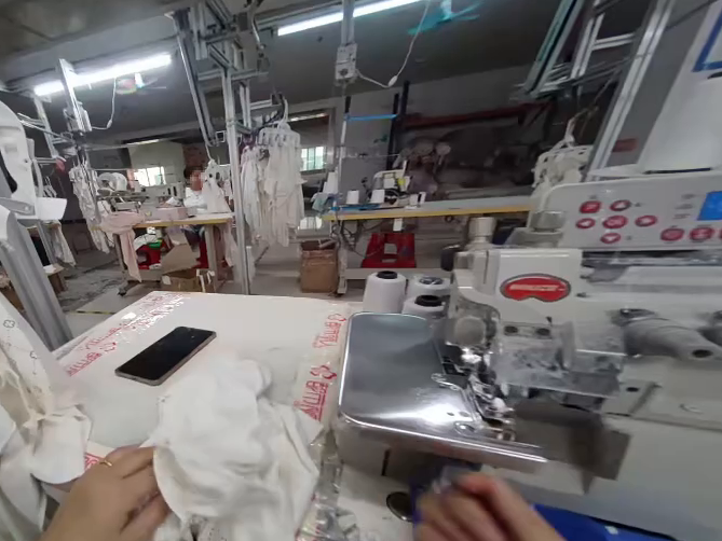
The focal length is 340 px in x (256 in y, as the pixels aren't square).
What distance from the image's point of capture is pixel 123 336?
0.47 meters

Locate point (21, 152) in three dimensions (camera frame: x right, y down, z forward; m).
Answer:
(-0.266, -0.140, 0.205)

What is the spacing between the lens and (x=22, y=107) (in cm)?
205.2

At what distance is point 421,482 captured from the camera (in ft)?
0.99

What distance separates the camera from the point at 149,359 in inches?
16.10

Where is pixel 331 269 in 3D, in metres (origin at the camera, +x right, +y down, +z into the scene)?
(-0.199, -0.005, 2.604)

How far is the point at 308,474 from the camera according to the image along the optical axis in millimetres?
266

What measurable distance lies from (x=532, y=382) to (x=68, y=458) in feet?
1.26

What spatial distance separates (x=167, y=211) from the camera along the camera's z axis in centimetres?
211.9

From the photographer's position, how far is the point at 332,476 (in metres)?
0.30

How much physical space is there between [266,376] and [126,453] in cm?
18.4

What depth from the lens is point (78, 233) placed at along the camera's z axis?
13.378ft

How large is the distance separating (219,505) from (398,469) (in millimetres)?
156

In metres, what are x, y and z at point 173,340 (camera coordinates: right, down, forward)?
(-0.275, 0.147, 0.470)

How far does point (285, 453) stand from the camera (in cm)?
28.6

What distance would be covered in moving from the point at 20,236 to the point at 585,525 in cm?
84.0
